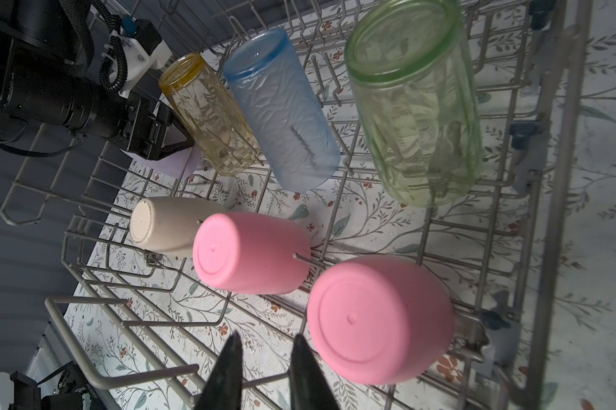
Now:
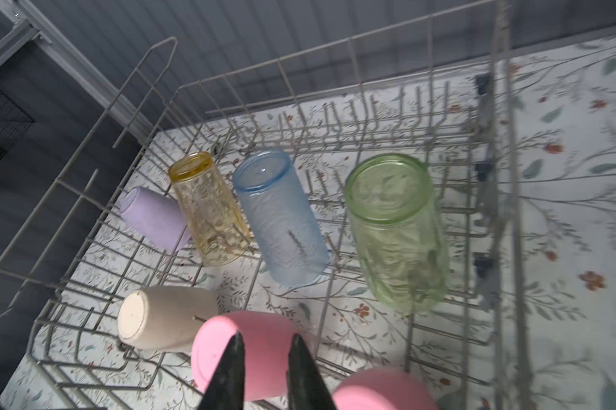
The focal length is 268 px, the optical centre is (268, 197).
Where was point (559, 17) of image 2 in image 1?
out of view
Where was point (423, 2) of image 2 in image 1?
out of view
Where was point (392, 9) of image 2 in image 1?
out of view
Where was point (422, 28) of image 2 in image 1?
out of view
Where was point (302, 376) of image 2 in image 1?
on the gripper
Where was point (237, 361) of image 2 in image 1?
on the gripper
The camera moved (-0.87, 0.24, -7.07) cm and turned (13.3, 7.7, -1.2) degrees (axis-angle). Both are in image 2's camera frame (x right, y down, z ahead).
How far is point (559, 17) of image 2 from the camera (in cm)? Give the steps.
In image 1: out of view, so can't triangulate
Depth by eye ≈ 37.8 cm
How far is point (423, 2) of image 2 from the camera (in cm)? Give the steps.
In image 1: out of view, so can't triangulate
Depth by eye ≈ 41.0 cm
